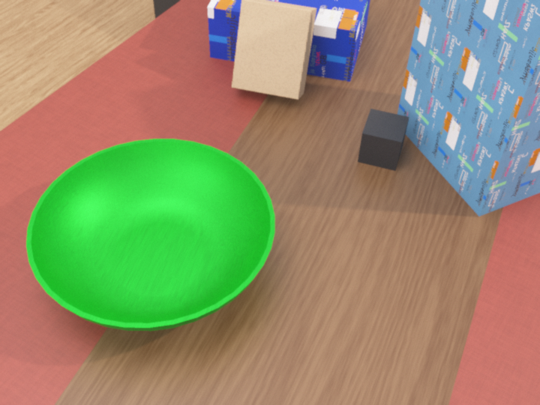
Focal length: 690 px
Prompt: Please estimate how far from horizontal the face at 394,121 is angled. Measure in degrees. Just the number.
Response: 0

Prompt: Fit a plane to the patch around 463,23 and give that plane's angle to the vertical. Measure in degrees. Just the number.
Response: 0

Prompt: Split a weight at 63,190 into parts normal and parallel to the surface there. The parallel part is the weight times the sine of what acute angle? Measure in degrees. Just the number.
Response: 67

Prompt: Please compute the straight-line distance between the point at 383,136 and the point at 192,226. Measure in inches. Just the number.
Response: 6.2

